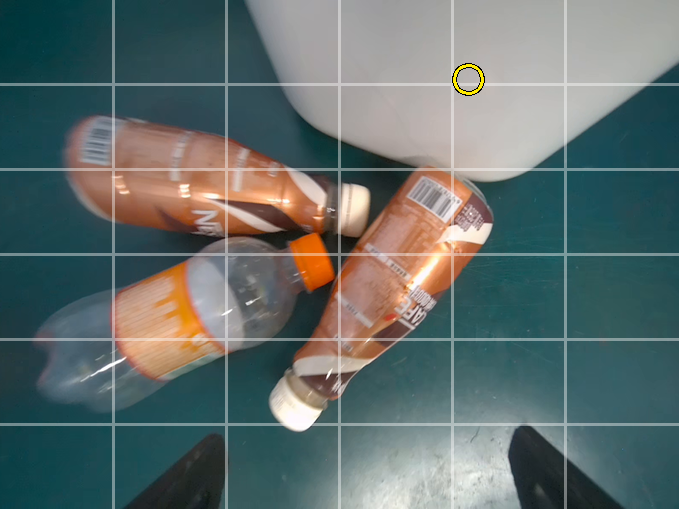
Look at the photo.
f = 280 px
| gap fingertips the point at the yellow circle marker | 138 millimeters. |
